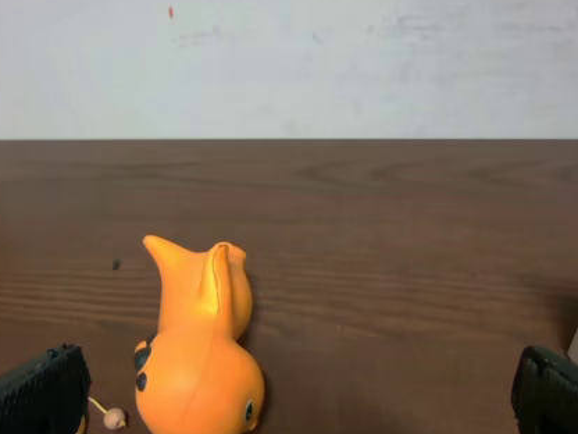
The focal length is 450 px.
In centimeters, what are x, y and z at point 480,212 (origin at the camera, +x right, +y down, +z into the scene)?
(18.9, -0.5, 44.5)

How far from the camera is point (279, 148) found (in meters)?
0.586

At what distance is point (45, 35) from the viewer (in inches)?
22.04

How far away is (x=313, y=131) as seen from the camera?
23.55 inches

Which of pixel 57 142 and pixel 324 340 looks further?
pixel 57 142

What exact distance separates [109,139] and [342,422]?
20.44 inches

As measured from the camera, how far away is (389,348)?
0.309m

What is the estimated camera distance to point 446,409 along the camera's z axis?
269 mm

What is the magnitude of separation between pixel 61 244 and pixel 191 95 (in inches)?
10.18

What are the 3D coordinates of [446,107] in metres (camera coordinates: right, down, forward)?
(0.200, -0.138, 0.567)

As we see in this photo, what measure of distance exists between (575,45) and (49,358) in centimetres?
61.4

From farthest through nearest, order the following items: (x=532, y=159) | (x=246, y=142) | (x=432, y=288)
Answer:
1. (x=246, y=142)
2. (x=532, y=159)
3. (x=432, y=288)

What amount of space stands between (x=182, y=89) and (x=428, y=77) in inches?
12.24

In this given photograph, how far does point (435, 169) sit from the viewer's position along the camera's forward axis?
1.709 ft

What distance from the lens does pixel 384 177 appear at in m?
0.510

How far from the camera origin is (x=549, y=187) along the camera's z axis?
47.9 cm

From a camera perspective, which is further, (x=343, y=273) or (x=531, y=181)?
(x=531, y=181)

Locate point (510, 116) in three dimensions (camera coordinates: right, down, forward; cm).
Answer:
(28.1, -12.8, 56.6)

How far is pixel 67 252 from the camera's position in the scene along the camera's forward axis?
41.4 centimetres

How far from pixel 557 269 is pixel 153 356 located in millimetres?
324

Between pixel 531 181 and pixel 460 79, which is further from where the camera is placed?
pixel 460 79

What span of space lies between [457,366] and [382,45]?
383mm

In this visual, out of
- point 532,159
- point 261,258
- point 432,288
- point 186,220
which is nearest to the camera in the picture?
point 432,288
